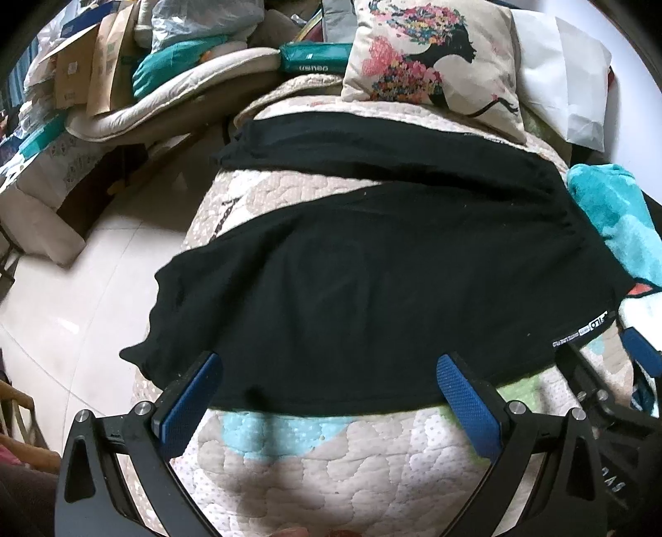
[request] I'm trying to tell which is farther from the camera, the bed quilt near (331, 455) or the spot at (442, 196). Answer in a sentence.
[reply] Checking the bed quilt near (331, 455) against the spot at (442, 196), the farther from the camera turns out to be the spot at (442, 196).
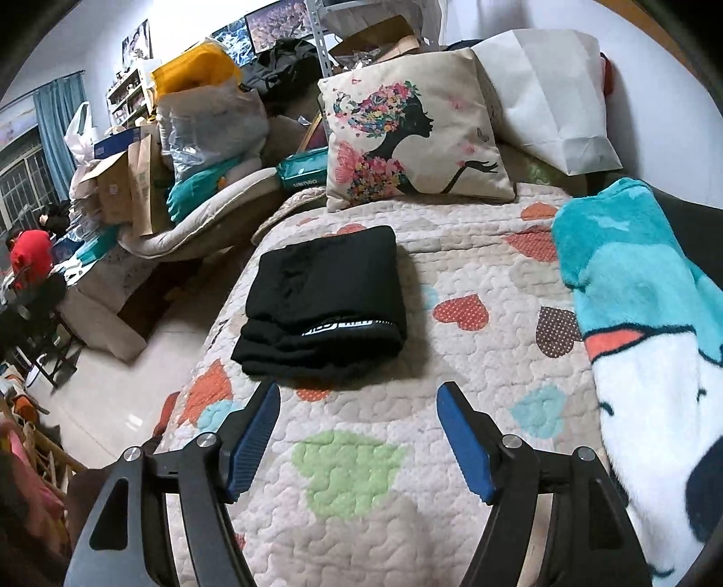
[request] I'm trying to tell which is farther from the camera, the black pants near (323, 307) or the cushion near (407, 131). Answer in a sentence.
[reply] Checking the black pants near (323, 307) against the cushion near (407, 131), the farther from the camera turns out to be the cushion.
